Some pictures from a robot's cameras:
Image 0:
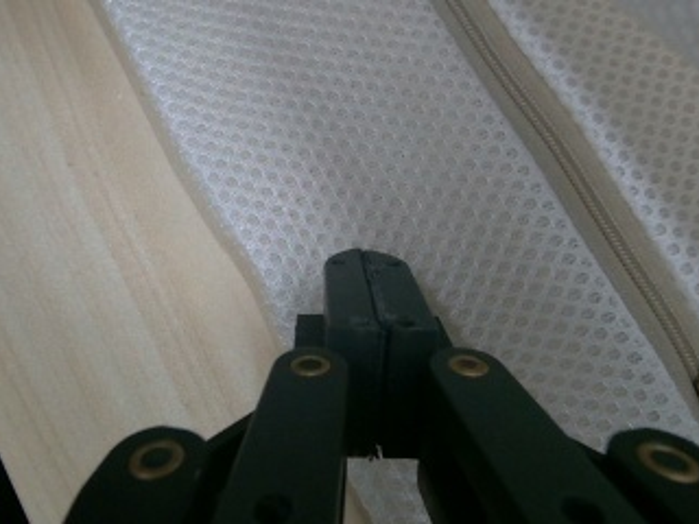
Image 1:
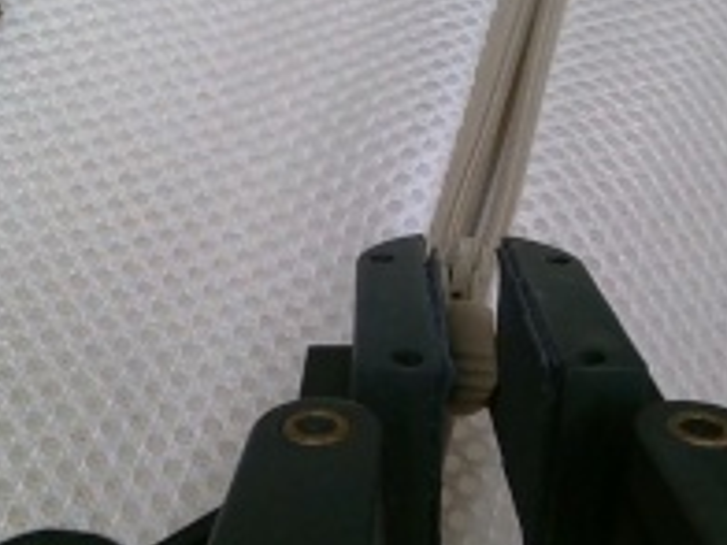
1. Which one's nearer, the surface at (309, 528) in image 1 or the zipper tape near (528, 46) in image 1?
surface at (309, 528) in image 1
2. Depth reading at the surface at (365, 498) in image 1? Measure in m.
0.064
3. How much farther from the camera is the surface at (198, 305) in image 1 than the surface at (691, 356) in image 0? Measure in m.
0.037
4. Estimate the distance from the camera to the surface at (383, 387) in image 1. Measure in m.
0.080
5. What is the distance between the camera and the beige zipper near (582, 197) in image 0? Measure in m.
0.104
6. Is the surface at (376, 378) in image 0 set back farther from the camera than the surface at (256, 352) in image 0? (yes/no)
No
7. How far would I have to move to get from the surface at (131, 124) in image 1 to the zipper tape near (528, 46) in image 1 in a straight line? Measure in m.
0.082
